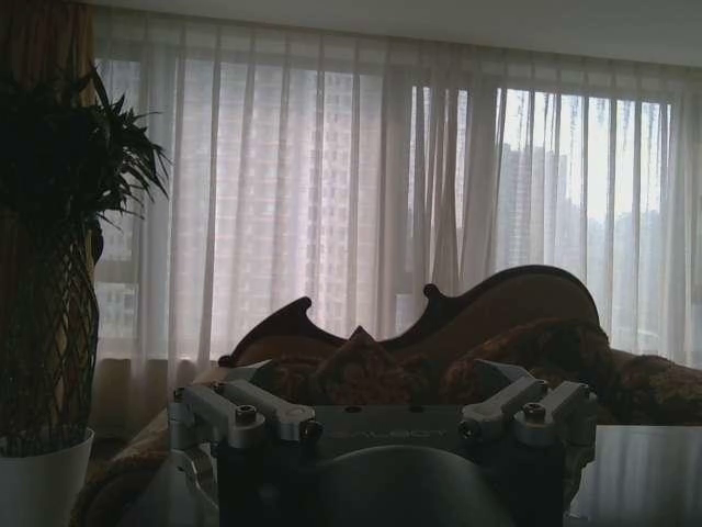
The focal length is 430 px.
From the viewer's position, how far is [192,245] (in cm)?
234.7

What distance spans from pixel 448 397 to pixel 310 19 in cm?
191.7

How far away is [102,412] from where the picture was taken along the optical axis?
2329 millimetres

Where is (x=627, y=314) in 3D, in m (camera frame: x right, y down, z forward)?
(1.681, 0.294, 2.591)

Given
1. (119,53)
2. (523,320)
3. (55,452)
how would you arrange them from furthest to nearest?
(119,53) > (523,320) > (55,452)

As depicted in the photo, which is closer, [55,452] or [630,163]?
[55,452]

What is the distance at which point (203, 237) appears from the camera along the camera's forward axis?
7.718 ft

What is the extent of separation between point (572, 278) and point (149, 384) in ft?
7.285

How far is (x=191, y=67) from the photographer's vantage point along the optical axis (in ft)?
7.707

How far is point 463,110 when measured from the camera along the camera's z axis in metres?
2.529

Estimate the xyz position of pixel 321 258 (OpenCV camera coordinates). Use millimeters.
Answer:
(-167, -45, 2421)

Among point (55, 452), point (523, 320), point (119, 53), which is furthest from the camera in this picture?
point (119, 53)

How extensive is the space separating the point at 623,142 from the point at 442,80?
1.188 metres

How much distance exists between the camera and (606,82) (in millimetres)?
2613

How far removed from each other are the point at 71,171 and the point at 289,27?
1472 millimetres

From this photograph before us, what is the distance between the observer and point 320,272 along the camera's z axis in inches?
95.26

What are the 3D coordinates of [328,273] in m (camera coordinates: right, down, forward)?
(-0.130, 0.042, 2.424)

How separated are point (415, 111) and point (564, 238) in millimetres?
1176

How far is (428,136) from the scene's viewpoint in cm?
249.0

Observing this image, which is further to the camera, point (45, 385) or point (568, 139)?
point (568, 139)

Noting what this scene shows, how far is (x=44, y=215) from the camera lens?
1.542 meters

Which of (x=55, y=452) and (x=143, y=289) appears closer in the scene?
(x=55, y=452)

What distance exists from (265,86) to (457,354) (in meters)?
1.755
